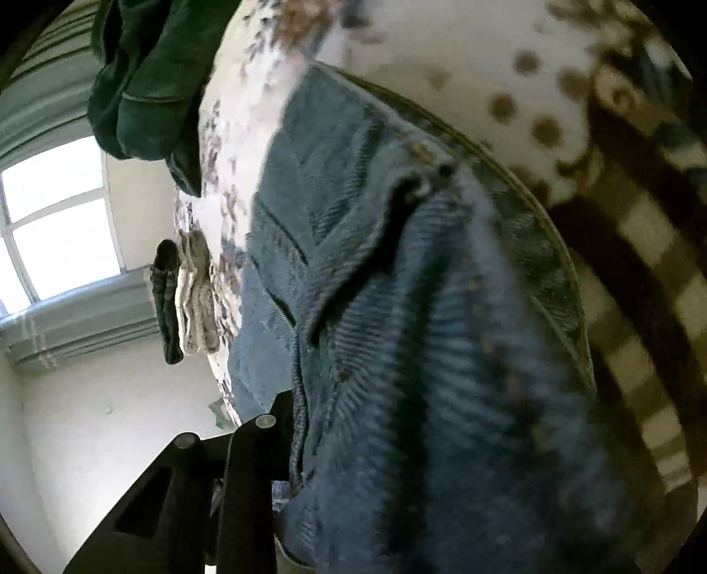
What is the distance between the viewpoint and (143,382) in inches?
67.22

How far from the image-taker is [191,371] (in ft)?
6.544

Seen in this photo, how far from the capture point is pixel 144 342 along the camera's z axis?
75.39 inches

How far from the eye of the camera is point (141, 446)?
137.2 centimetres

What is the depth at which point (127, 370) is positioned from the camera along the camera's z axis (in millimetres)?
1686

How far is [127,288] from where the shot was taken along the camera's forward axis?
5.169 feet

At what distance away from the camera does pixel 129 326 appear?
1.788 metres

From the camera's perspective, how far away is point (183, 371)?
1.956m

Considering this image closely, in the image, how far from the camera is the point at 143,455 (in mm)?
1338
